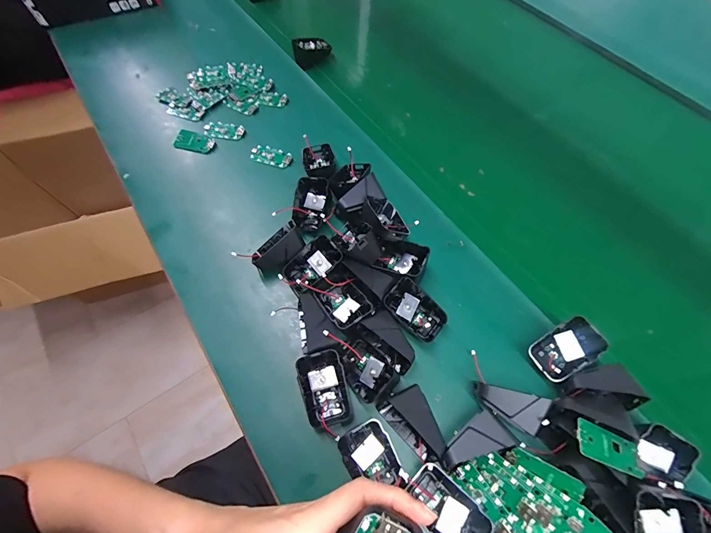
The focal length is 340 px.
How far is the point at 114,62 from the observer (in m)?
0.641

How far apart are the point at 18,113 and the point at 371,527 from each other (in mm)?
1629

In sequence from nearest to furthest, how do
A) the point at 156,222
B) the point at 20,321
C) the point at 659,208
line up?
the point at 156,222, the point at 659,208, the point at 20,321

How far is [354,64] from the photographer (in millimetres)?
1773

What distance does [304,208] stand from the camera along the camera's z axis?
46.3 cm

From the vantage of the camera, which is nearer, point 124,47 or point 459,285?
point 459,285

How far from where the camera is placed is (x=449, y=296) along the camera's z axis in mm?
412

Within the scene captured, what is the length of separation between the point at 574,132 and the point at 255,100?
21.49 inches

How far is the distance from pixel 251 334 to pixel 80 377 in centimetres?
110.8

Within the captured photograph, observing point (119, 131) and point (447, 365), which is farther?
point (119, 131)

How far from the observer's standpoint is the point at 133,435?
1.062 metres

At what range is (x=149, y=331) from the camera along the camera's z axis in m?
1.171

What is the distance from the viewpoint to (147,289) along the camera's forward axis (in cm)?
120.6

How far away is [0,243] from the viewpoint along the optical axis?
86.4 centimetres

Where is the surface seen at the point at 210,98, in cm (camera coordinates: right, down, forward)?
(-25.0, -29.1, 58.9)

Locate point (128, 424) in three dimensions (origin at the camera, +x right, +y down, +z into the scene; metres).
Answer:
(-0.708, 0.494, 1.065)

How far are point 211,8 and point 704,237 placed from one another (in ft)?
3.853

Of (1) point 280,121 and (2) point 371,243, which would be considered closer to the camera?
(2) point 371,243

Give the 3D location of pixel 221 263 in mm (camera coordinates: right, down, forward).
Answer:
(-173, -4, 441)

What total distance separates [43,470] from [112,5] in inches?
35.45

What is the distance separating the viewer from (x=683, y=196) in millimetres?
678

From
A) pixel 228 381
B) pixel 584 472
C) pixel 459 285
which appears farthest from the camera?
pixel 459 285

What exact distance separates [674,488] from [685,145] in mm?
651
